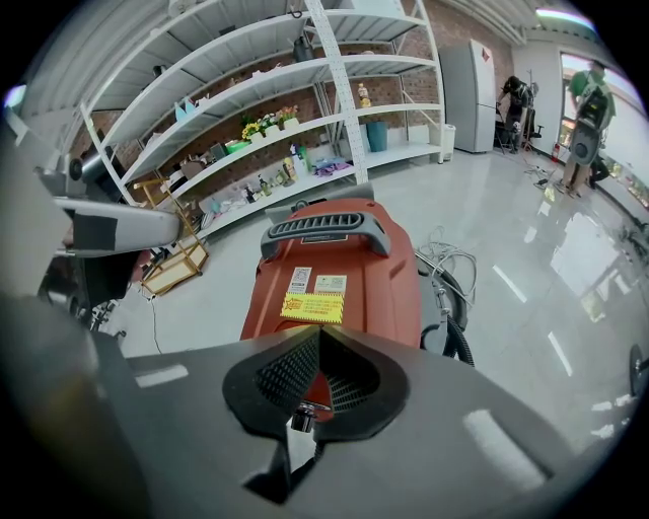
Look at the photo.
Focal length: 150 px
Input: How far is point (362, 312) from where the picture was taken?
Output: About 11.8 centimeters.
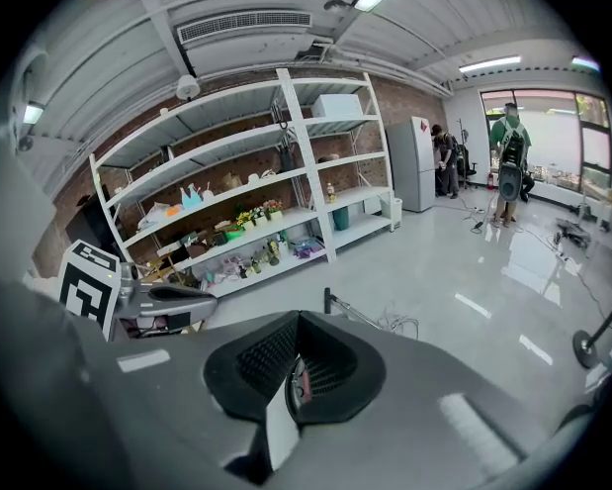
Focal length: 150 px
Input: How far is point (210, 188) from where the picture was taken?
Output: About 148.7 centimeters.
